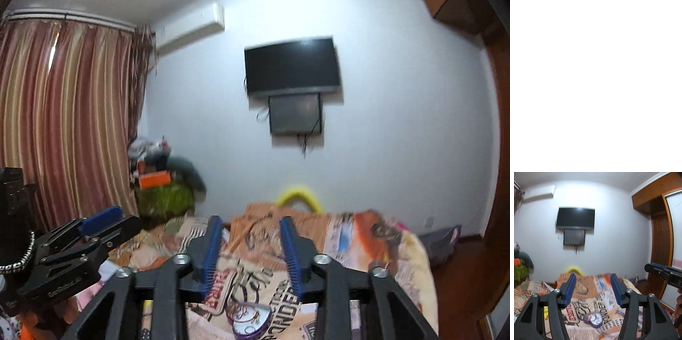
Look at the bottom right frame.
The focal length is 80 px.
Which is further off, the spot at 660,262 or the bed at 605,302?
the spot at 660,262
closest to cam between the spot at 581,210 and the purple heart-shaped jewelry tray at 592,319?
the purple heart-shaped jewelry tray at 592,319
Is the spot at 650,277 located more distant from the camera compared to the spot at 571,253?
yes
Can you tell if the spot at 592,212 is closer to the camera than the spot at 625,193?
yes
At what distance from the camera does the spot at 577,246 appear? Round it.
5 feet
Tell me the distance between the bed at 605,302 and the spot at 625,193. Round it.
8 feet
